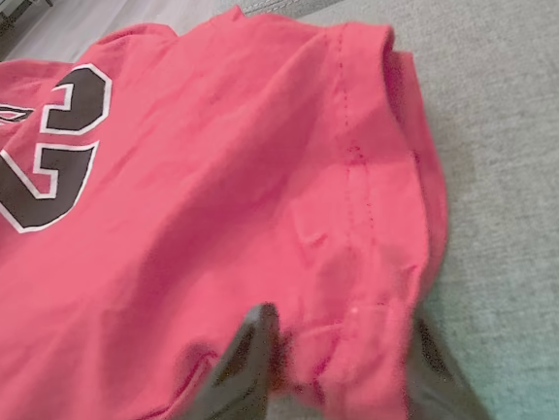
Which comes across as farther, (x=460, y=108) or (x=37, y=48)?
(x=37, y=48)

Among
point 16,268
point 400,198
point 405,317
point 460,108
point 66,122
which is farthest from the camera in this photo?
point 66,122

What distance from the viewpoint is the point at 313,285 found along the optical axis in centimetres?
10.3

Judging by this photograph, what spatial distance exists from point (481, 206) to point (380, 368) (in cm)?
5.3

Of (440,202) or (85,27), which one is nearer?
(440,202)

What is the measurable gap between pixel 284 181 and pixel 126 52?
16.1 cm

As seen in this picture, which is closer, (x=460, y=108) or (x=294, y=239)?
(x=294, y=239)

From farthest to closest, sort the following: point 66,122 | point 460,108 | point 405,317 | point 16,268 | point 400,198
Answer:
point 66,122 > point 16,268 > point 460,108 > point 400,198 > point 405,317

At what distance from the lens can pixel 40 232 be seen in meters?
0.20

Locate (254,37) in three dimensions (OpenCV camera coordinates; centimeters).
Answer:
(-0.8, -5.9, 17.6)

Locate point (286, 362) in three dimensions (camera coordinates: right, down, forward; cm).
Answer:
(0.1, 3.2, 9.8)

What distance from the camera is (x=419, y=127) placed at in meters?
0.13

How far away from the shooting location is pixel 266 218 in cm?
12.9

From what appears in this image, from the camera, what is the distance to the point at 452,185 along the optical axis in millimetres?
125

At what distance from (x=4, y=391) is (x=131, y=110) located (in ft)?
0.40

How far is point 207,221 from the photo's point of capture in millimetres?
131

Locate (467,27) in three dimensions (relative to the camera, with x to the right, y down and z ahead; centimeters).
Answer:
(6.8, -6.6, 17.7)

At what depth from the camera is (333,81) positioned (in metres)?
0.13

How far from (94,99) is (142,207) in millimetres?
105

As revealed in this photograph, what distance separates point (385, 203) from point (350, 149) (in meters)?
0.02

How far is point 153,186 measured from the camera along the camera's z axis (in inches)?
6.43

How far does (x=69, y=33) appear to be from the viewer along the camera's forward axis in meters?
2.20

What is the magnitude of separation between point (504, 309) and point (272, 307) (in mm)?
50
